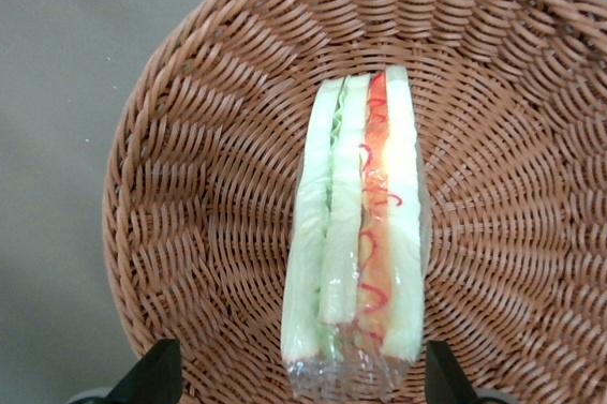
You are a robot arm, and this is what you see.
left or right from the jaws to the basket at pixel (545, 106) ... right
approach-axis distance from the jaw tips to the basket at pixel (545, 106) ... 79 mm
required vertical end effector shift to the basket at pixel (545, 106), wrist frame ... up by 99 mm
